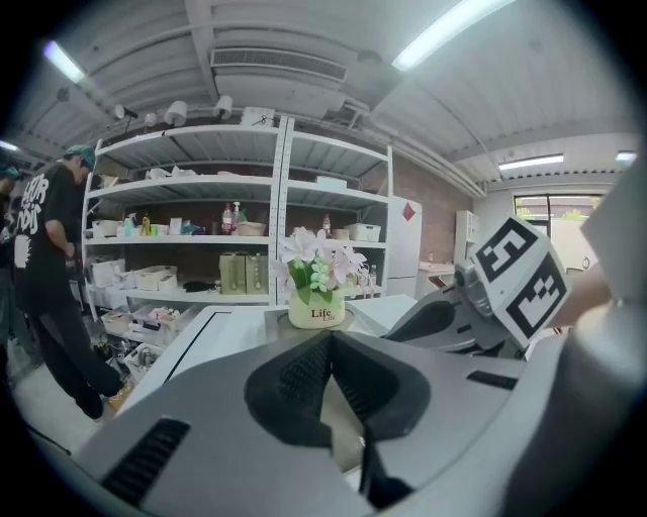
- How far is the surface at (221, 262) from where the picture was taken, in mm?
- Looks like 970 mm.
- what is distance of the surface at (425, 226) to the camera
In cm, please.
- I'd estimate 242.2 cm.
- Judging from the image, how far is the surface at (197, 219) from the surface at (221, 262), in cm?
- Best guess: 86.4 cm.
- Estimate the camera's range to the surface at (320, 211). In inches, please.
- Looks like 70.2 in.
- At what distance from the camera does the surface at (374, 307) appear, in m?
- About 0.532 m from the camera.
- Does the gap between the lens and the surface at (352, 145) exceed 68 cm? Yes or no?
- Yes.
